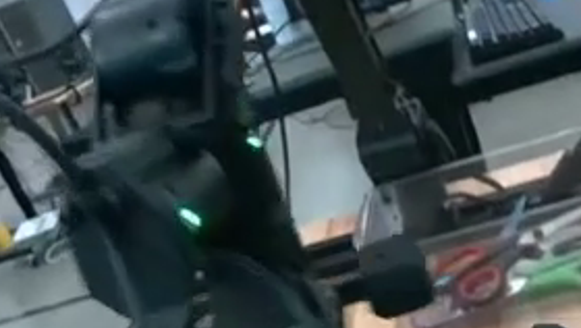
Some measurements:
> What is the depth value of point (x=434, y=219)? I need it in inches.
27.4
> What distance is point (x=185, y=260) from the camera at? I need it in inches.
12.0
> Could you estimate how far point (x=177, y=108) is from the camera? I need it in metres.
0.349
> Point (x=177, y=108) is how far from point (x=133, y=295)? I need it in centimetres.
9.5
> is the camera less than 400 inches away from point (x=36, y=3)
Yes.
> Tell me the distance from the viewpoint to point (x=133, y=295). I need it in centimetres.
31.5
